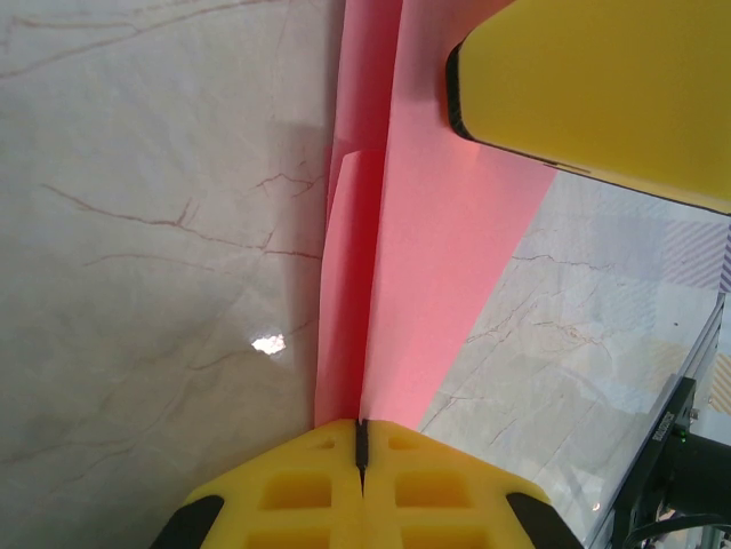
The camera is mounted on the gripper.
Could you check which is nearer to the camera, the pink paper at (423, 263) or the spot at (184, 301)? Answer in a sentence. Comparing the pink paper at (423, 263) with the spot at (184, 301), the nearer to the camera is the spot at (184, 301).
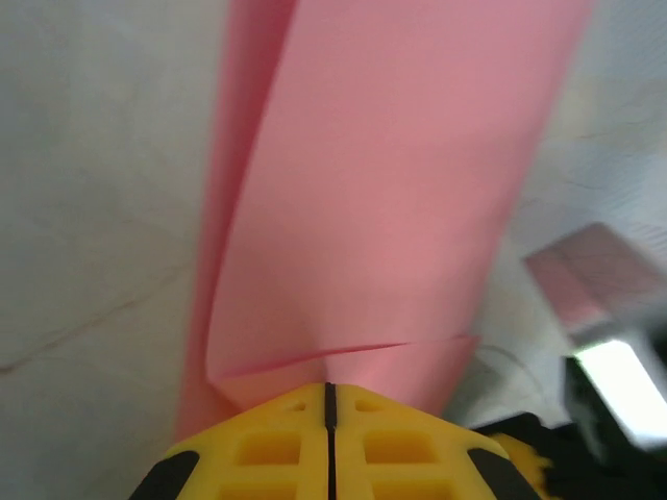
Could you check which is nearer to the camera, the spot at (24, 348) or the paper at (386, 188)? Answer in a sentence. Comparing the spot at (24, 348) with the paper at (386, 188), the nearer to the camera is the spot at (24, 348).
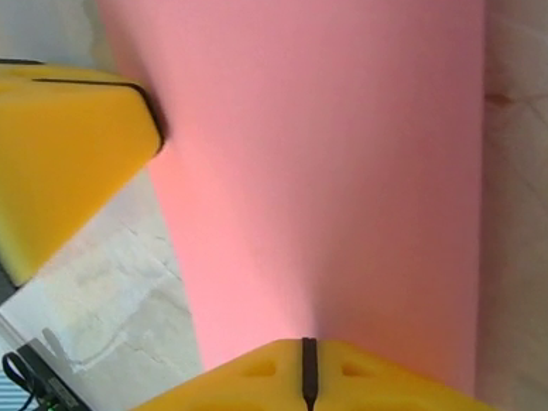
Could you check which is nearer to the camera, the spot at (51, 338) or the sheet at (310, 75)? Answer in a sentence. Comparing the spot at (51, 338) with the sheet at (310, 75), the nearer to the camera is the sheet at (310, 75).
